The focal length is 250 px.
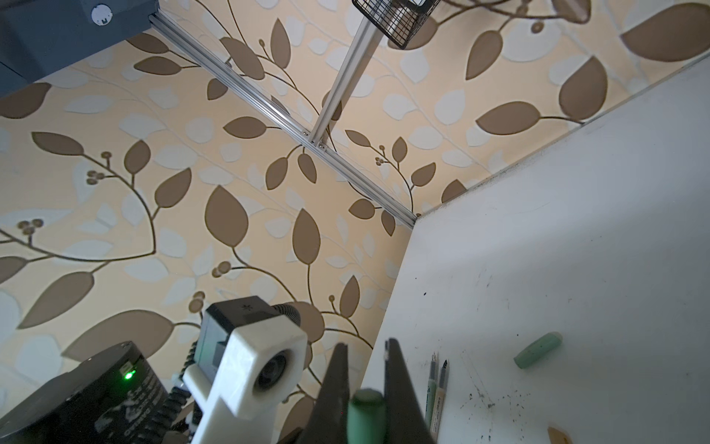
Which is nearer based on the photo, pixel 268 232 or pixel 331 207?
pixel 268 232

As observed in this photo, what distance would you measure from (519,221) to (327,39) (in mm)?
522

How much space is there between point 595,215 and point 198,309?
2.410 ft

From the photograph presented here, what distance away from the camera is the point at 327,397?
0.228ft

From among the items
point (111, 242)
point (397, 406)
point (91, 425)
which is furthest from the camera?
point (111, 242)

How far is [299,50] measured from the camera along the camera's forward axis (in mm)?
586

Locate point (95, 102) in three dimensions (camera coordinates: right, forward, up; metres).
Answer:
(-0.621, 0.580, 0.250)

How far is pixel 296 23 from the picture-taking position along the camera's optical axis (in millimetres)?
544

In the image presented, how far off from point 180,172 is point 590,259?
813 millimetres

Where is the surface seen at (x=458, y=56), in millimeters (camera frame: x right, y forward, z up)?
(184, 466, 282)

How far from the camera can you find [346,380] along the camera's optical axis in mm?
77

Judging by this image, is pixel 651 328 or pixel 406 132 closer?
pixel 651 328

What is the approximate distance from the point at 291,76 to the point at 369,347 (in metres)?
0.716

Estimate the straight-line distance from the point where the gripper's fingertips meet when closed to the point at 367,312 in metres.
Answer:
0.668

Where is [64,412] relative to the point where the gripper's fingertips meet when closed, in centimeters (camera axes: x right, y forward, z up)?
(-17.3, 5.0, -5.5)

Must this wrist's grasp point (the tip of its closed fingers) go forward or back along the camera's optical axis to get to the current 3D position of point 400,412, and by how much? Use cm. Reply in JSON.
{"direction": "back", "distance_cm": 3.1}

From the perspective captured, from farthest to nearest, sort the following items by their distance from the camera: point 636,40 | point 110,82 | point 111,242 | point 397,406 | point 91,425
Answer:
point 110,82 > point 111,242 > point 636,40 > point 91,425 > point 397,406

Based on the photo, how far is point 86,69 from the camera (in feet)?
1.952

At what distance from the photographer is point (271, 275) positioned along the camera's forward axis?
0.639 meters

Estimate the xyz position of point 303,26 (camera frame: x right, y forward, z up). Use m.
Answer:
(-0.125, 0.543, 0.390)

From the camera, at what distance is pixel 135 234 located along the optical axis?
0.537 meters

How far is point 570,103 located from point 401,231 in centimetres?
54.7

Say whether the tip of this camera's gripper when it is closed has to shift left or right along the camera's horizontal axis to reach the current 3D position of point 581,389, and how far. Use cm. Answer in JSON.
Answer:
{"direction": "right", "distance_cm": 22.7}

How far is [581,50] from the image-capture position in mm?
395

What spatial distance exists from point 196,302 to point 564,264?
0.684 m

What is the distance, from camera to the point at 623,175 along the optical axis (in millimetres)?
337

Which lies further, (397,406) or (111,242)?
(111,242)
